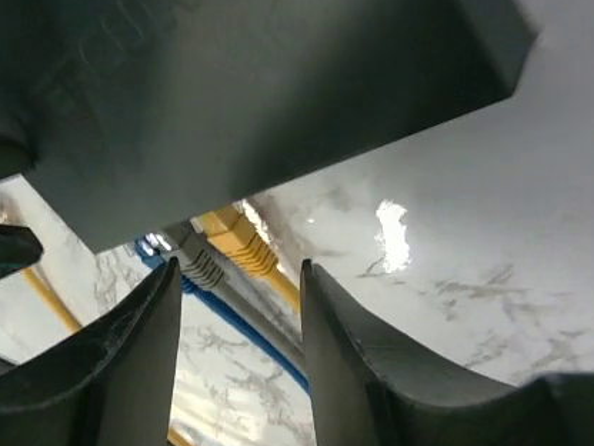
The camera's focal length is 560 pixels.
Prompt: Distance from camera to point [204, 193] minus distance to point [2, 379]: what is it? Use a full sentence.
Response: Taking point [2, 379] as the reference, point [204, 193] is farther away by 7.5 centimetres.

Prompt: Distance from camera to point [3, 368] minus distance to point [366, 363]: what is it? Use a full sentence.
Response: Taking point [366, 363] as the reference, point [3, 368] is farther away by 40.3 centimetres.

Prompt: Distance from camera to point [331, 179] minus distance to point [150, 435]: what is it? Use a full sentence.
Response: Taking point [150, 435] as the reference, point [331, 179] is farther away by 6.1 centimetres.

